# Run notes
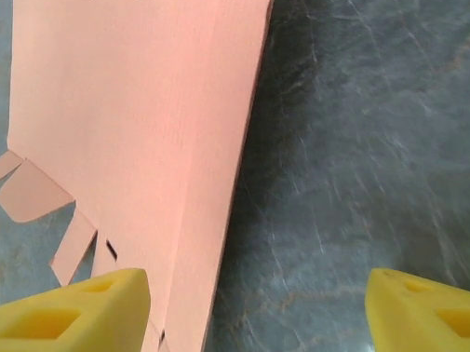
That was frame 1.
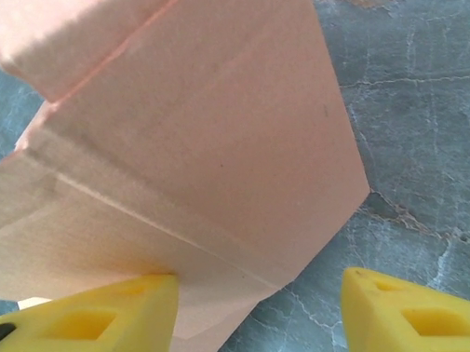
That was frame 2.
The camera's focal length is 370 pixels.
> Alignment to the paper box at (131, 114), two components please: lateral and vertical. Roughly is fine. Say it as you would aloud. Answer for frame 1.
left: seven centimetres, then up: zero centimetres
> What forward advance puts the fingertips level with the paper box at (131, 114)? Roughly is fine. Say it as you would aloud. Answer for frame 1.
twelve centimetres
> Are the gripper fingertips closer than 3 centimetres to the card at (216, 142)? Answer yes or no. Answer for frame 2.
no
